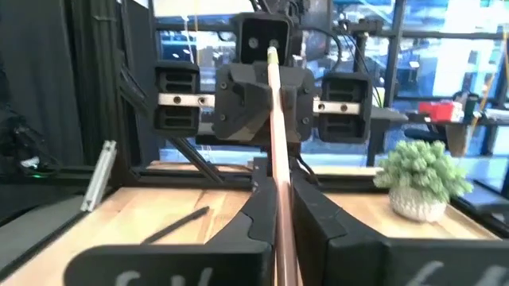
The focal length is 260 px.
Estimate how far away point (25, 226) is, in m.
0.421
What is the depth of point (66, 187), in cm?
57.0
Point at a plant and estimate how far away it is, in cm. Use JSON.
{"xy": [419, 168], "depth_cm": 43.3}
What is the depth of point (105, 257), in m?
0.034
